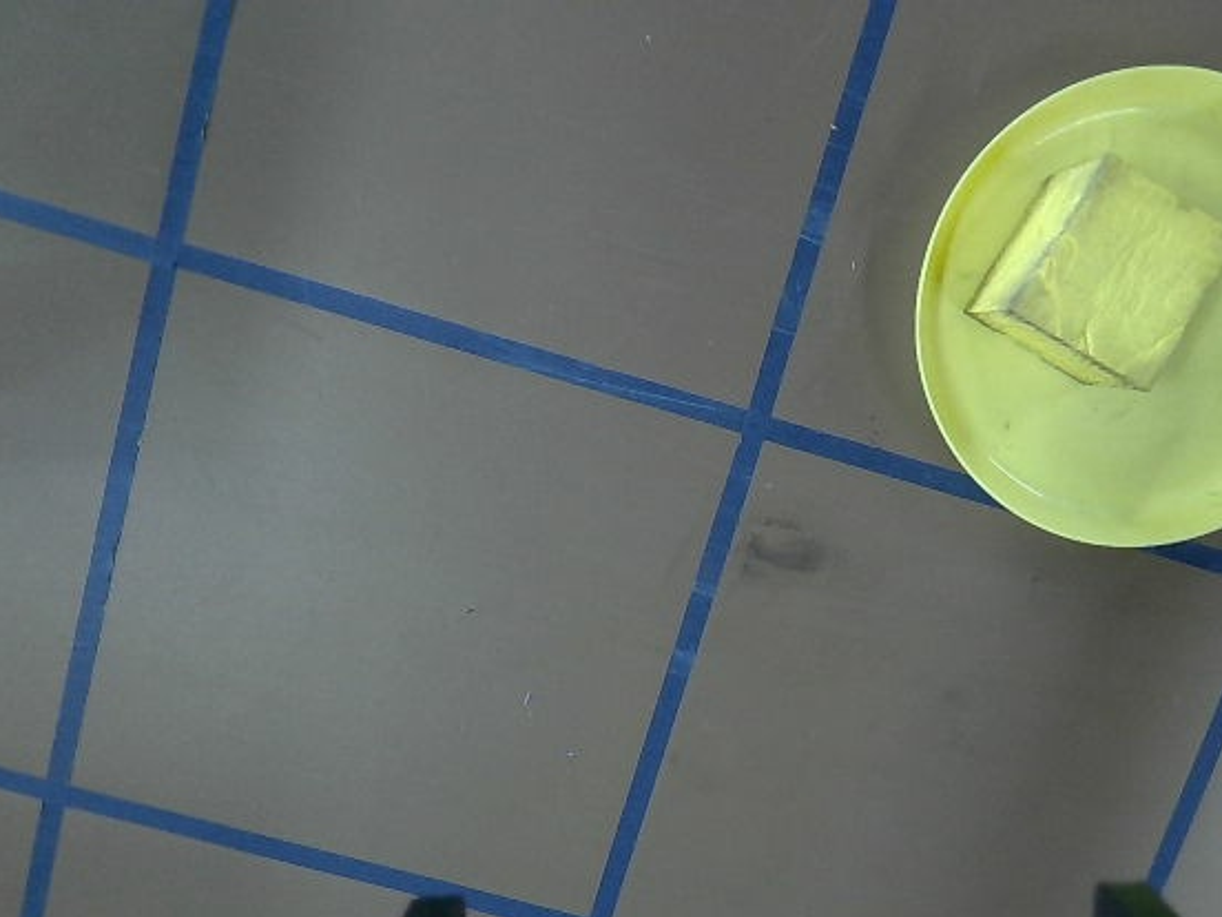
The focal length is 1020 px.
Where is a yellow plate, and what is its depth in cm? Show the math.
Pixel: (1116, 466)
Edges: (1147, 67), (1147, 543)
Apparent span = 543 - 67 = 476 px
Actual span ≈ 18.4 cm
Depth = focal length · actual span / apparent span = 1020 · 18.4 / 476 = 39.4 cm
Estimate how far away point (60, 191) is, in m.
0.397
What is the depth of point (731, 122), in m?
0.400
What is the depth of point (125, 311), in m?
0.406
